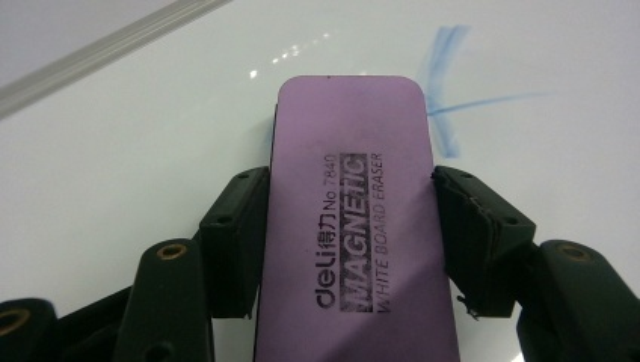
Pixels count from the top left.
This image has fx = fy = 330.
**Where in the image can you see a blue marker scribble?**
(444,113)

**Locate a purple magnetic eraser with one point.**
(350,219)

